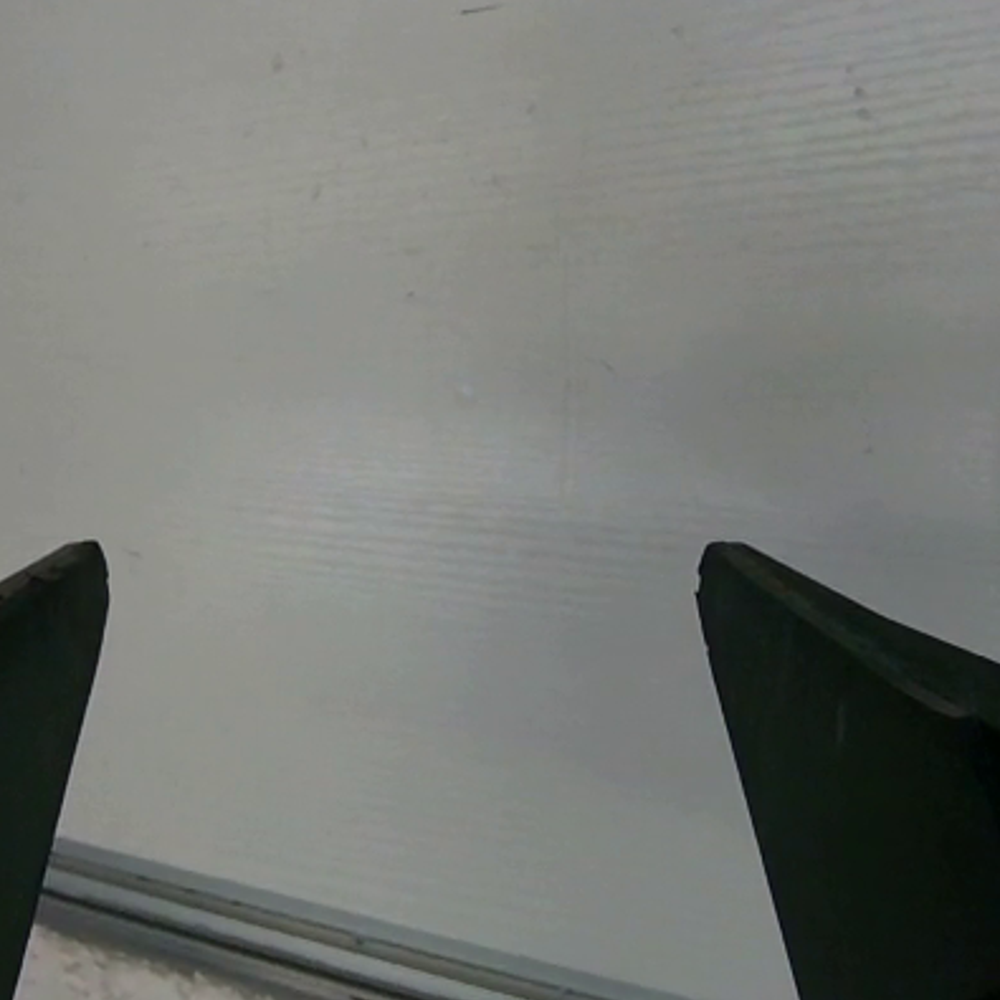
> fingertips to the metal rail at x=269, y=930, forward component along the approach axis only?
Approximately 1.3cm.
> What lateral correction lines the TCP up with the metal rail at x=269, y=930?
Left 4.5cm.
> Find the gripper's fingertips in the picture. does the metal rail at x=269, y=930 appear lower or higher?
Lower.
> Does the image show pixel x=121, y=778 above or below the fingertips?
Below.
